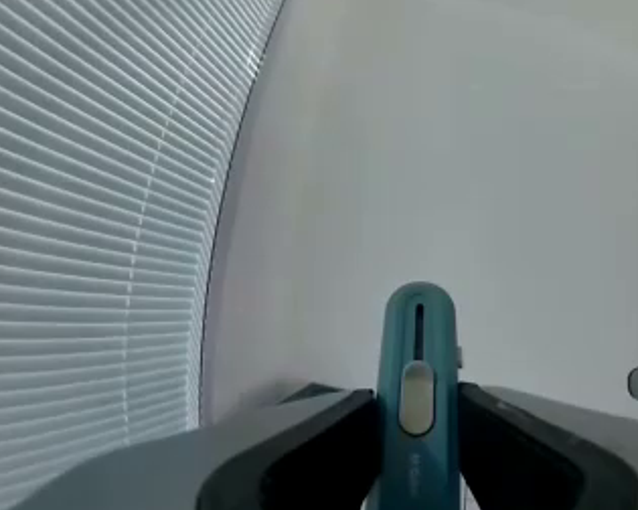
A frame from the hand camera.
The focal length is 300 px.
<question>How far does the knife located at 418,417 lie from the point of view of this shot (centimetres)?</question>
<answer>Approx. 9.3 centimetres</answer>
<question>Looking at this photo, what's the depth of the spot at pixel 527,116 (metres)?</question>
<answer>Approx. 0.644 metres</answer>
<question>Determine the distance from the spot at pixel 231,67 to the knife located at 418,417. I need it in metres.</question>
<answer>Approx. 0.750 metres</answer>
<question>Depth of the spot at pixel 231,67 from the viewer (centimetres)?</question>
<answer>Approx. 63.1 centimetres</answer>
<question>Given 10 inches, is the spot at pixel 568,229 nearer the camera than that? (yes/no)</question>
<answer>No</answer>
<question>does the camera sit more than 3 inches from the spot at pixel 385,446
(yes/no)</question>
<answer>Yes</answer>
